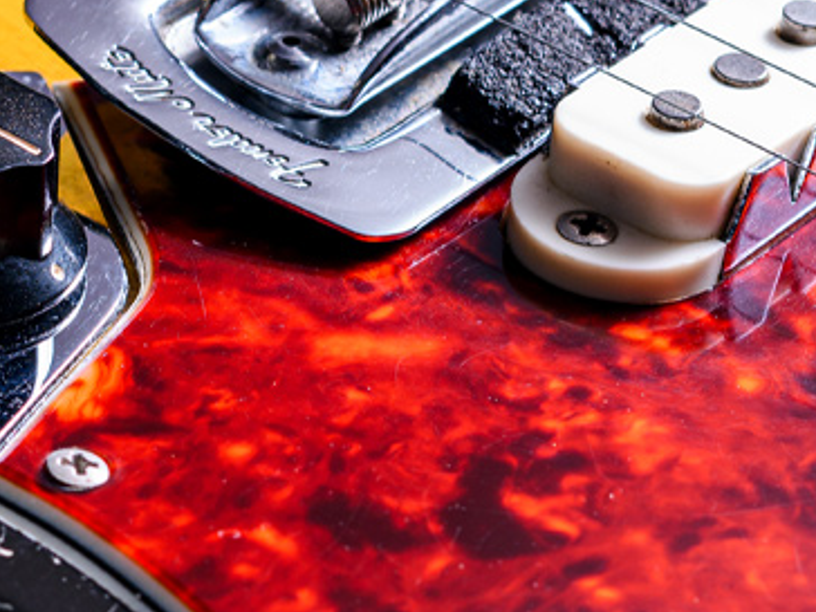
The range from the camera to the engraved fender logo at pixel (x=200, y=119) is 0.287 metres.
